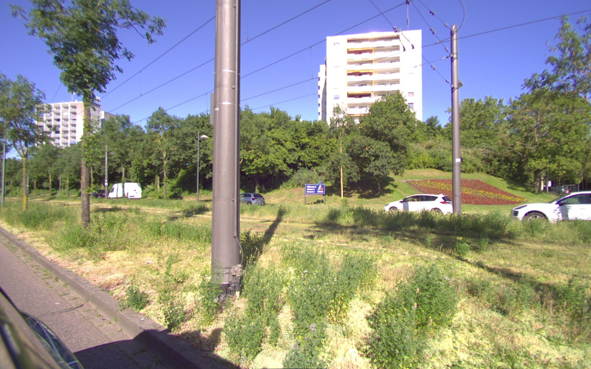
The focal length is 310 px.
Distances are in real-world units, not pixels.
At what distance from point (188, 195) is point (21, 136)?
1428 inches

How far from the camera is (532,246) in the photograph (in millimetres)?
6962

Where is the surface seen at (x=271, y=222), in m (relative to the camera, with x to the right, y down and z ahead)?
(-0.82, 1.58, 12.90)

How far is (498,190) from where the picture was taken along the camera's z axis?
105 ft

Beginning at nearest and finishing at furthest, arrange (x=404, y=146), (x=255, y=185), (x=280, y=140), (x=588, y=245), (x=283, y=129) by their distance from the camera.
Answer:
(x=588, y=245) < (x=404, y=146) < (x=280, y=140) < (x=255, y=185) < (x=283, y=129)

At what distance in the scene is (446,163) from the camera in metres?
38.0

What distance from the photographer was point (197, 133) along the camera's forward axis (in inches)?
1702

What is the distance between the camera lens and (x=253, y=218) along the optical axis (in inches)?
568

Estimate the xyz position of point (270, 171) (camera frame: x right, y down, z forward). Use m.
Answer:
(-2.44, -1.38, 36.80)

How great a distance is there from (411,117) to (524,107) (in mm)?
11499

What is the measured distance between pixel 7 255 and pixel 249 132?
15933 millimetres

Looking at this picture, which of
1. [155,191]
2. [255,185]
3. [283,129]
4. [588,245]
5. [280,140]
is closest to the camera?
[588,245]

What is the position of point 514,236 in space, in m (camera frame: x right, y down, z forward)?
(6.06, 1.39, 8.31)

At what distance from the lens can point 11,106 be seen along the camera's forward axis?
13.2 m

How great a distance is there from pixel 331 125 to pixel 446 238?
363 inches

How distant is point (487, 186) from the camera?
33472 mm

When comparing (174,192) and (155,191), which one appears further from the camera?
(155,191)

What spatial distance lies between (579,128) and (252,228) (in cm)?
3488

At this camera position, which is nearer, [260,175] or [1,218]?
[1,218]

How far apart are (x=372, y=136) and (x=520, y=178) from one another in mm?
21559

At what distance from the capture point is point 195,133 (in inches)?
1692

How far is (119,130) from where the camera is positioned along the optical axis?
113 feet

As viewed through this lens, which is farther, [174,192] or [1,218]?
[174,192]
